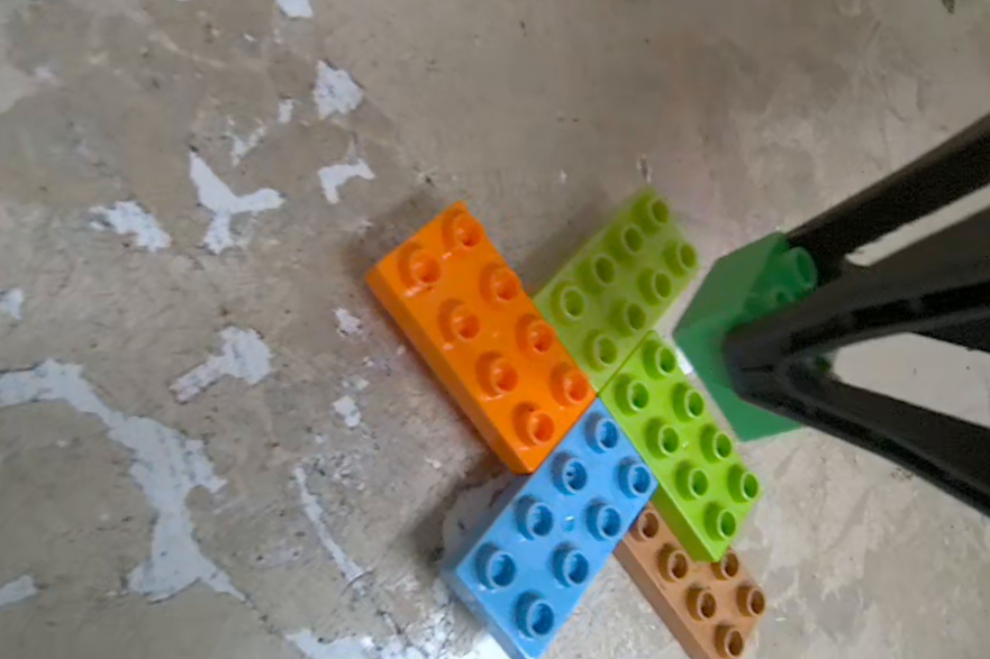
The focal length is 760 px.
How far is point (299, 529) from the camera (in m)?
0.180
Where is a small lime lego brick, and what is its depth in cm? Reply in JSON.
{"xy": [608, 293], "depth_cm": 22.5}
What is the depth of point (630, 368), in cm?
22.5
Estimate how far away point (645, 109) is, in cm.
27.4
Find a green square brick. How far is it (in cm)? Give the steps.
Location: (706, 481)
Endpoints: (623, 365), (735, 535)
Size in the image = √((735 − 623)² + (535 − 365)²) = 204 px
Physical size ≈ 6.3 cm
Depth = focal length × physical size / size in the image = 760 × 6.3 / 204 = 23.5 cm
